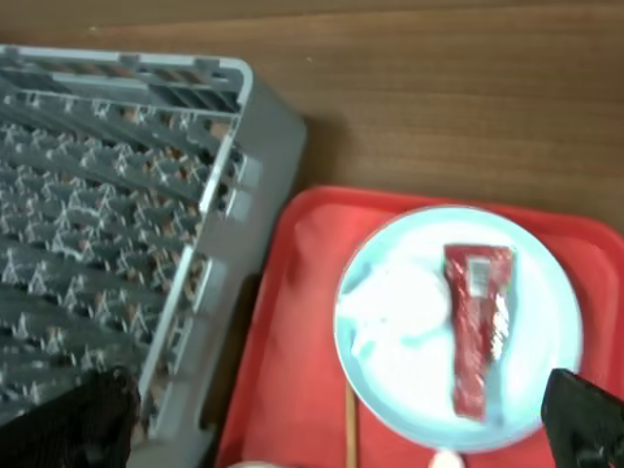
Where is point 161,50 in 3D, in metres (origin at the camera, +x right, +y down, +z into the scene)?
(-0.195, -0.240, 0.561)

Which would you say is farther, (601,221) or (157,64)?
(157,64)

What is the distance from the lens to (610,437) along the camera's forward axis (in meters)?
0.069

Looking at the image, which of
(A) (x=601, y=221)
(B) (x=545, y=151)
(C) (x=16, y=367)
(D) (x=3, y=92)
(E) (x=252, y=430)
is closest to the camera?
(A) (x=601, y=221)

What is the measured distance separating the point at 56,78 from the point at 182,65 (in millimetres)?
232

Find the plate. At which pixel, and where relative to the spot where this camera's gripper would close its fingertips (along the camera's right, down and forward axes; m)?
[540,330], offset (0.165, 0.038, 0.209)

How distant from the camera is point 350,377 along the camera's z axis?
0.344 meters

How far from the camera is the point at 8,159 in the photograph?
1.883 feet

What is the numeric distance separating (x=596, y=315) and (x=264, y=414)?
28.6 cm

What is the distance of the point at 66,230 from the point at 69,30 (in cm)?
34.6

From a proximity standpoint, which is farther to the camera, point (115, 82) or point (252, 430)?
point (115, 82)

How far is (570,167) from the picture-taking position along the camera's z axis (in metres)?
0.335

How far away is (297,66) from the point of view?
469 millimetres

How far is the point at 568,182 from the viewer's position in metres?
0.332

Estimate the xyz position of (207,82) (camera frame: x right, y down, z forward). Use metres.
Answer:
(-0.098, -0.143, 0.404)

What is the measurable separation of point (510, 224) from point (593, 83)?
151 millimetres

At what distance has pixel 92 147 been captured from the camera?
506 mm

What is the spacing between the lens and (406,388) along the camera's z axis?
337 millimetres
